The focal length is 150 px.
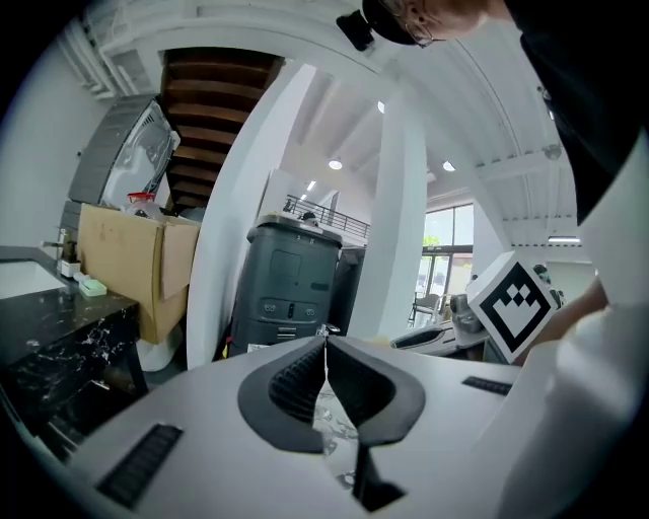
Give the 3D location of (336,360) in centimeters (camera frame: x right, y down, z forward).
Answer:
(0.8, 6.5, 9.0)

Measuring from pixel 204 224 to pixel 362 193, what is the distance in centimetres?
597.5

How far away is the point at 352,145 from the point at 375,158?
3.296 feet

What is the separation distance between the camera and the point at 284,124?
1327 millimetres

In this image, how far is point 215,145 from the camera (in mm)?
1324

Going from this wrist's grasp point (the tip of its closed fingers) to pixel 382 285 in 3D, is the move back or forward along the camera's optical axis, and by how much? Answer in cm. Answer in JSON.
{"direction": "forward", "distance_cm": 59.2}

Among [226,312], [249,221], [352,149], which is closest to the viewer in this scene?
[226,312]

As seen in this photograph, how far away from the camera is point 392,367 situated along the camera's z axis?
6.2 centimetres

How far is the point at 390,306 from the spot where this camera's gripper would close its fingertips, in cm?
65.6

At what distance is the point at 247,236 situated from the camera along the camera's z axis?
830mm

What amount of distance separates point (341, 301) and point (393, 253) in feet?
2.19

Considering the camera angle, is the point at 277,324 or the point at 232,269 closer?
the point at 277,324

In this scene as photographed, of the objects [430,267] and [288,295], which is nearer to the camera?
[288,295]

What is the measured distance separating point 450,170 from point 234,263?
6509mm

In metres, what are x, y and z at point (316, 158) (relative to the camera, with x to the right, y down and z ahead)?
(-0.248, -3.547, 4.691)

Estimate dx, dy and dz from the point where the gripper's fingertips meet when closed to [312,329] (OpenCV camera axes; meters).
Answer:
(-0.075, 0.353, 0.753)

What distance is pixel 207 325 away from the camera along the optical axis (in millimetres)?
620

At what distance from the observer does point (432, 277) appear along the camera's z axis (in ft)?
16.72

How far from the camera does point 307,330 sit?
848 millimetres

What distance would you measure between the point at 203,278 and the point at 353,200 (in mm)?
5795

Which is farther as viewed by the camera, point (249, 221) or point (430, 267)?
point (430, 267)

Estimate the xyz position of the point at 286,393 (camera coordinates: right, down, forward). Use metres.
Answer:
(-0.019, 0.069, 0.064)

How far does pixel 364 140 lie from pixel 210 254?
5.18 m

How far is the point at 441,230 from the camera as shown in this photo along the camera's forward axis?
5055 mm

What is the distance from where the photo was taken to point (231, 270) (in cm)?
102.0

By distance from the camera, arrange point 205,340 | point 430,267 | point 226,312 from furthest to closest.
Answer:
1. point 430,267
2. point 226,312
3. point 205,340

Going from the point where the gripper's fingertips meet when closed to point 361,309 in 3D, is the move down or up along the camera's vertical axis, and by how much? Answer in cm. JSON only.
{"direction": "down", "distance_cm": 21.1}
